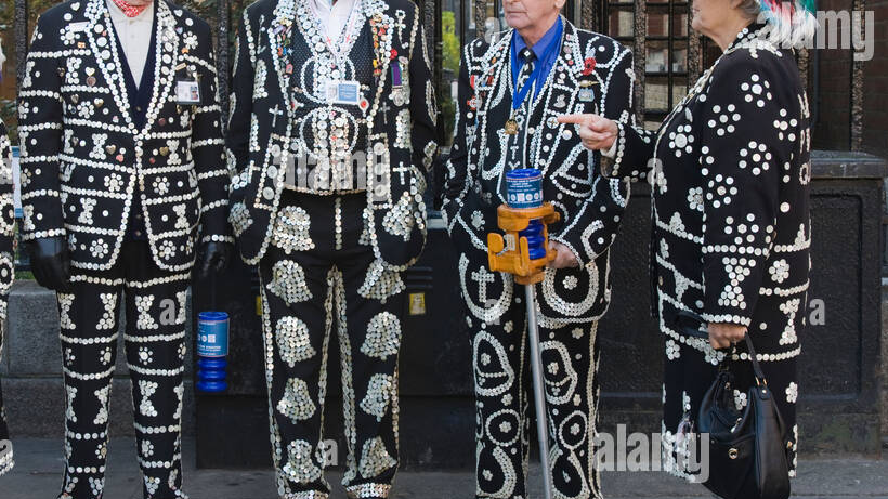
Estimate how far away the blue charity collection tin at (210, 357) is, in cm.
581.2
